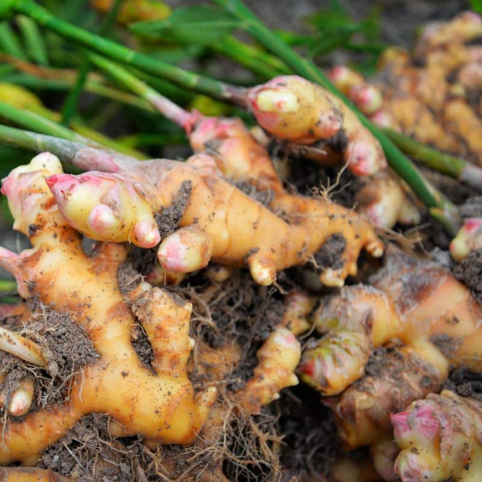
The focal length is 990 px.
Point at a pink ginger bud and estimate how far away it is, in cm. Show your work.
Location: (106, 207)
Edges: (46, 180), (159, 234)
Size in pixels = sqrt((159 - 46)^2 + (234 - 180)^2) = 125 px
True size ≈ 5.0 cm
Depth = focal length * true size / size in pixels = 990 * 5.0 / 125 = 39.6 cm
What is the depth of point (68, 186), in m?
0.391
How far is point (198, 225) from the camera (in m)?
0.419
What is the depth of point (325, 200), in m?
0.450
